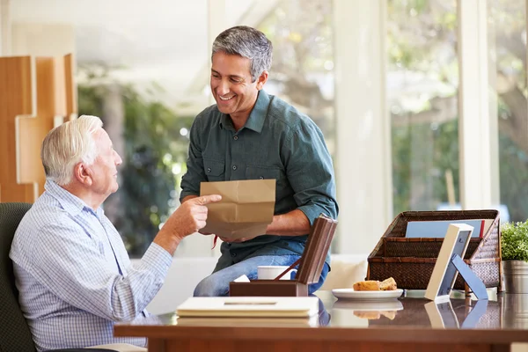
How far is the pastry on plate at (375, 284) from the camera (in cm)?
413.0
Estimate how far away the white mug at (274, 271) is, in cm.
404.8
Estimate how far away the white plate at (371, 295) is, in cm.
407.8
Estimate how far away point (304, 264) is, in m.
3.93
